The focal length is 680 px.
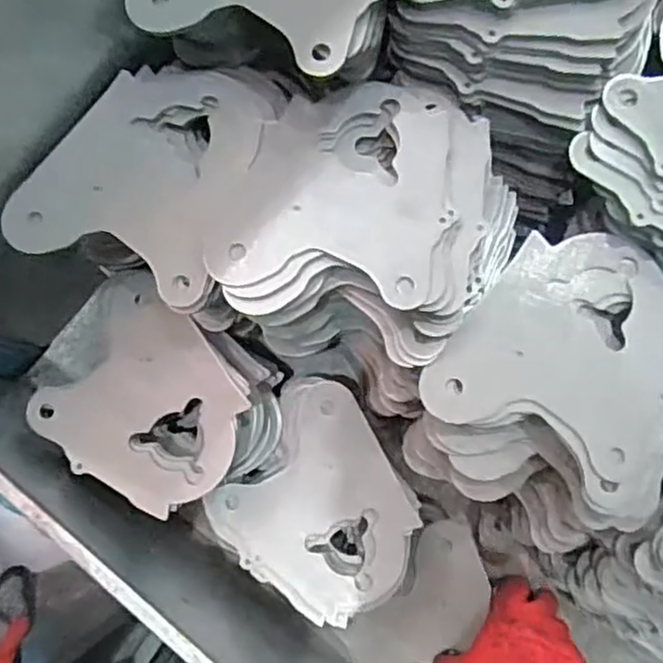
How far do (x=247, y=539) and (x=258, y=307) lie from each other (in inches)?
7.76

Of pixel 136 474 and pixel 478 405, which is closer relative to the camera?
pixel 478 405

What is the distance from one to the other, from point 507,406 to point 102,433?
0.887 ft

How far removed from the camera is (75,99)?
43.9cm

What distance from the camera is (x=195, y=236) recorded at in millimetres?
418

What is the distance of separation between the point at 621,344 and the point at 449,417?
11.6 cm

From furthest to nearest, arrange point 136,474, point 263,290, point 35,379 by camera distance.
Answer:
point 35,379, point 136,474, point 263,290

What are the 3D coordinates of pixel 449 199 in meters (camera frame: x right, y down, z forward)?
(0.071, -0.080, 0.410)

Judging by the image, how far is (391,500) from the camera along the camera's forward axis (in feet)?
1.63

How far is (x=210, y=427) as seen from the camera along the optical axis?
0.46m

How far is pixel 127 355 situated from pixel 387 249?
0.668 feet

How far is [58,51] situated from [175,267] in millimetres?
145

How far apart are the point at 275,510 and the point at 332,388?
10.1cm

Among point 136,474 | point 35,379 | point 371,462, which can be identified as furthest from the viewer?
point 35,379

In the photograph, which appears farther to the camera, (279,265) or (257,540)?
(257,540)

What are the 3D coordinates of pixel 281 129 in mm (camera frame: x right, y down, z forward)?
(-32, -129, 433)

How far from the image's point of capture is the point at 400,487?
50.0 centimetres

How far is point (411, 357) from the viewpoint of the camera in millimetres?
412

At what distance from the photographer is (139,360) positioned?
1.565 ft

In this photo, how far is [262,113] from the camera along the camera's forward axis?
0.44 meters

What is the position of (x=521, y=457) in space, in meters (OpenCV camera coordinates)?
(0.122, 0.081, 0.436)

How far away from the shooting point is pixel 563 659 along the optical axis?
0.47 m

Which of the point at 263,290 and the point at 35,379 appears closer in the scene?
the point at 263,290
